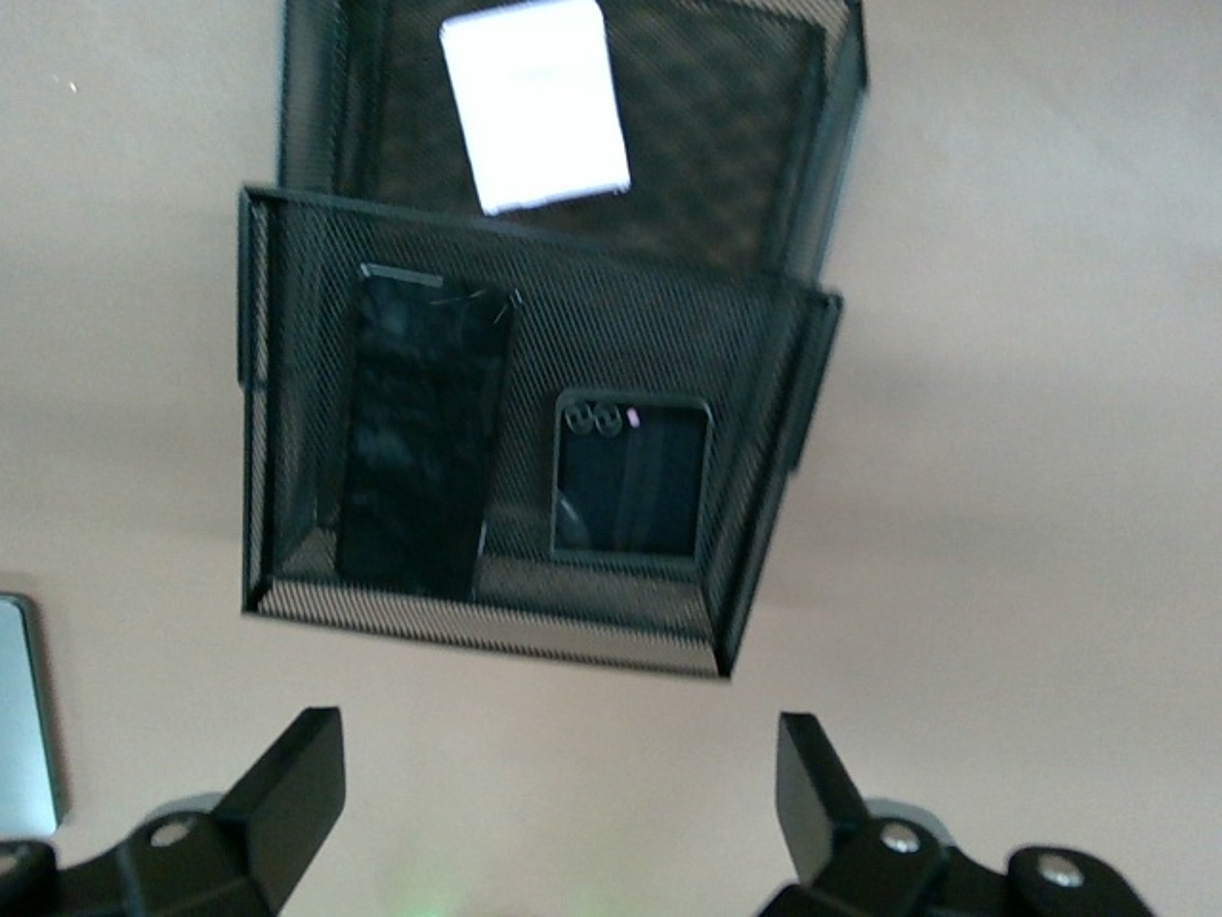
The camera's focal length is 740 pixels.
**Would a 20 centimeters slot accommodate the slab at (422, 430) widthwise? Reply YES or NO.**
YES.

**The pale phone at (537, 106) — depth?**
34.7 centimeters.

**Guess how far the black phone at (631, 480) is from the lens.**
35.2 centimeters.

